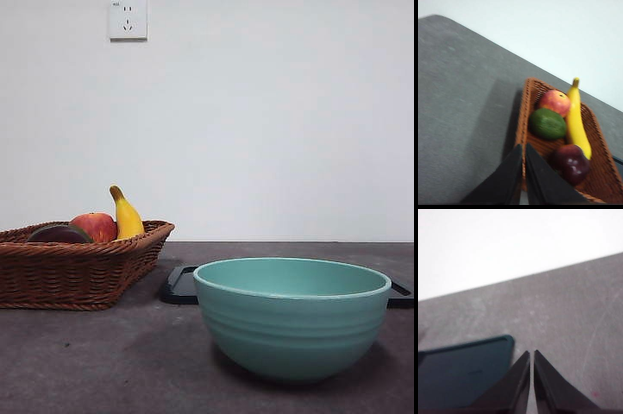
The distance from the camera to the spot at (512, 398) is 7 cm.
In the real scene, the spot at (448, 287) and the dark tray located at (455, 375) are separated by 49 cm, point to point.
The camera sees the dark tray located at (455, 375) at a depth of 37 cm.
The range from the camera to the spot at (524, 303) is 55 cm.
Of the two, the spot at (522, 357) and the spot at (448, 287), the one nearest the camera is the spot at (522, 357).
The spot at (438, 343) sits 50 cm from the camera.
